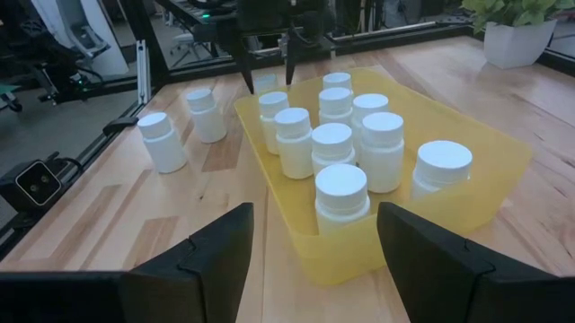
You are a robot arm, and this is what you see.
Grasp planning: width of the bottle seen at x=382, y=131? 3.6 centimeters
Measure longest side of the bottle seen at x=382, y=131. 7.6 centimeters
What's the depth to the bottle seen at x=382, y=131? 24.9 centimeters
